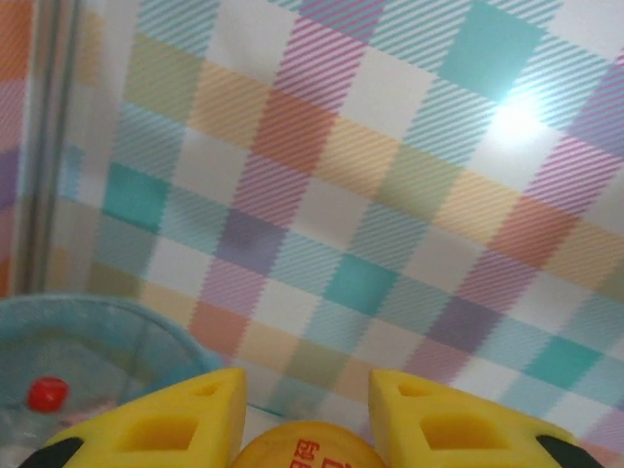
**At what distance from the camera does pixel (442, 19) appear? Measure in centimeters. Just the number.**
47.9

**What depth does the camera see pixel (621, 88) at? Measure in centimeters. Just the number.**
49.8

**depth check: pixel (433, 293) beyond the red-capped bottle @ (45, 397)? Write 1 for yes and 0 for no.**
1

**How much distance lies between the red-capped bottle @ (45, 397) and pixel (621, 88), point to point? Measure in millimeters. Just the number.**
674

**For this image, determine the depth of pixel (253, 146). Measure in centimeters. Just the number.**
56.1

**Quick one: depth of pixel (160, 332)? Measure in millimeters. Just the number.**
456

